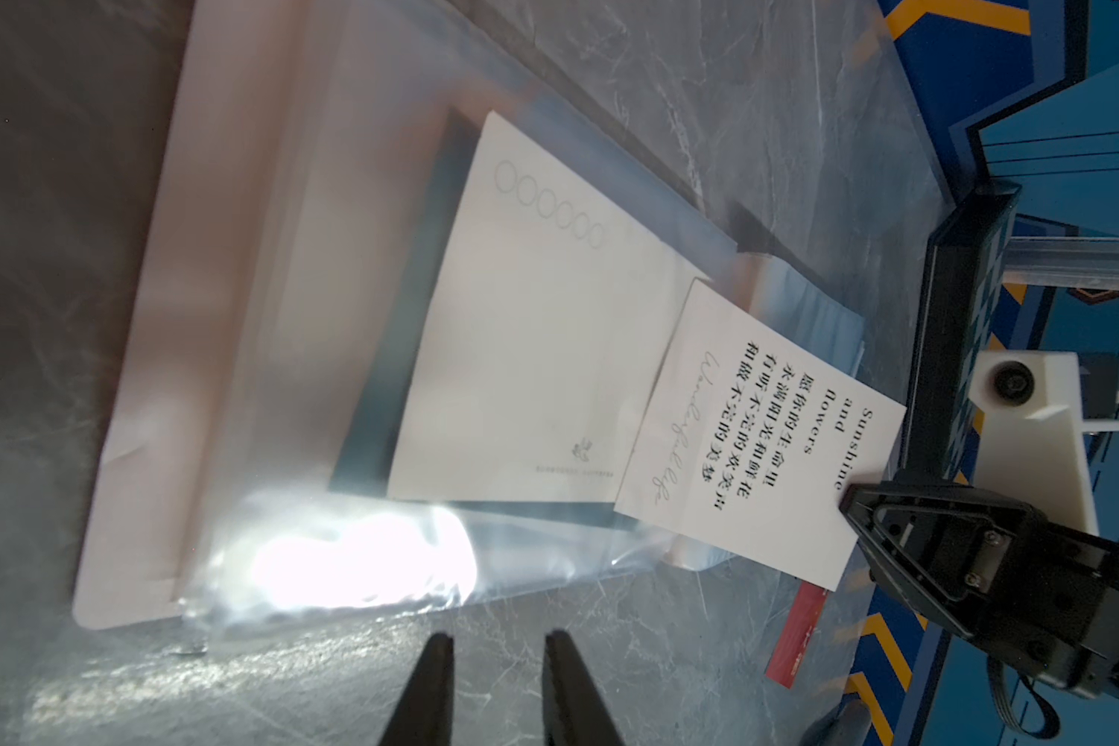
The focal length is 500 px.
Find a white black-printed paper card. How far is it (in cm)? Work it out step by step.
Location: (764, 431)
Edges: (725, 548), (799, 347)
Span in the image = √((799 − 725)² + (548 − 347)²) = 214 px
Physical span ≈ 9.5 cm
Depth = focal length × physical span ÷ span in the image = 500 × 9.5 ÷ 214 = 22.2 cm
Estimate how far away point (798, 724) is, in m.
0.527
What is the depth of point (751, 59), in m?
0.226
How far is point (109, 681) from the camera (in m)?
0.113
